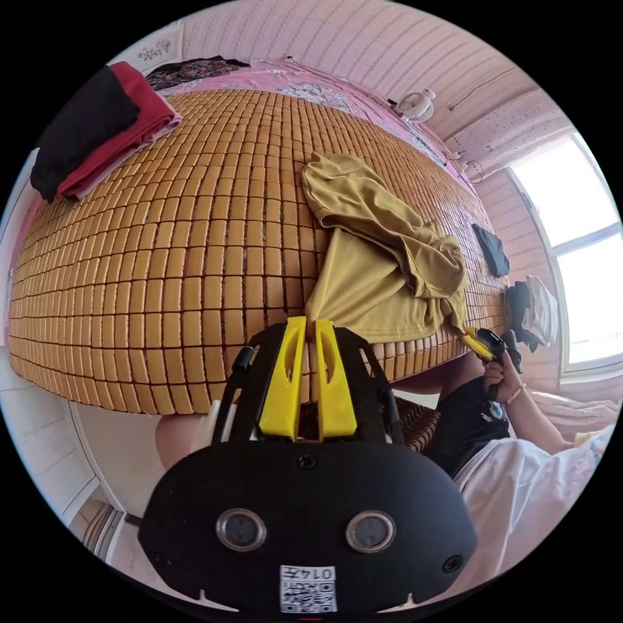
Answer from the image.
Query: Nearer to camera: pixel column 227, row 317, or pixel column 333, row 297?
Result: Pixel column 227, row 317
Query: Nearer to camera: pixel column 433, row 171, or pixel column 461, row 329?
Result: Pixel column 461, row 329
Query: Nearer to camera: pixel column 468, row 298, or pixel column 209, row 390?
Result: Pixel column 209, row 390
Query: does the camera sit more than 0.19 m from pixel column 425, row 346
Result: Yes
